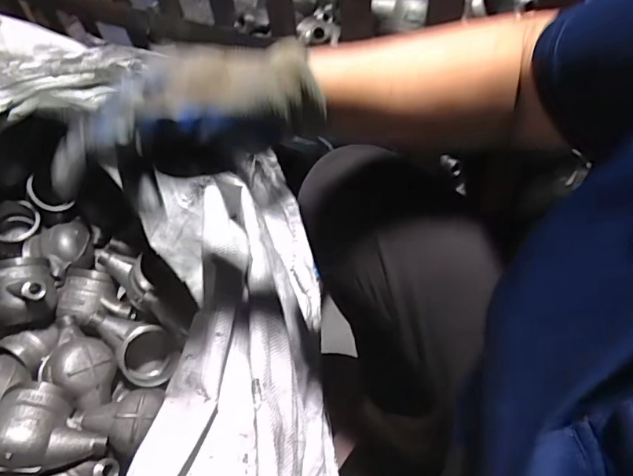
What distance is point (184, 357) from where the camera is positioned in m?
0.424

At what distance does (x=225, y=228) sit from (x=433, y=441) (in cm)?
37.3

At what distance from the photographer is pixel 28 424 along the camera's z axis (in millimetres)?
495

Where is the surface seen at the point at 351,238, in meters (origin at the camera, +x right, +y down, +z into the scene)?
(0.030, 0.000, 0.422)

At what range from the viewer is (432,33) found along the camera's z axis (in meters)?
0.345

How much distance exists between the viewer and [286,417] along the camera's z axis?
16.55 inches

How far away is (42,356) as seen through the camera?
2.060 feet

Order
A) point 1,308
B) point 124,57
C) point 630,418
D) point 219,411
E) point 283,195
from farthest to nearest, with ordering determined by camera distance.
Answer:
point 283,195 → point 124,57 → point 1,308 → point 219,411 → point 630,418

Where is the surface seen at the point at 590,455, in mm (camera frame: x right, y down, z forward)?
(117, 94, 206)

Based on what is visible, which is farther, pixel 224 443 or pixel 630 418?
pixel 224 443

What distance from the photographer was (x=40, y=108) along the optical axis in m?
0.625

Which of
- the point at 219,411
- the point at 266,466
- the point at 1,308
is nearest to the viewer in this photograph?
the point at 266,466

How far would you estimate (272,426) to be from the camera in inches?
15.21

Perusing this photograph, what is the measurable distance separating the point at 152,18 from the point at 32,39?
180 millimetres

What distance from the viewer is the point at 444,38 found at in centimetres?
34.2

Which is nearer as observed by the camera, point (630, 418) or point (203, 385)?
point (630, 418)

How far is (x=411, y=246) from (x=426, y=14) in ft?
1.020

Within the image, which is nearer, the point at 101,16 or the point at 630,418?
the point at 630,418

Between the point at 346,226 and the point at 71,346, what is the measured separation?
411mm

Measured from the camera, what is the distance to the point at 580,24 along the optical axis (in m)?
0.293

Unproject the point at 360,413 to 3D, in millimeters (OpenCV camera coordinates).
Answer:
(61, 250, 677)

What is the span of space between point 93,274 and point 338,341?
1.236 feet

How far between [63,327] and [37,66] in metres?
0.342
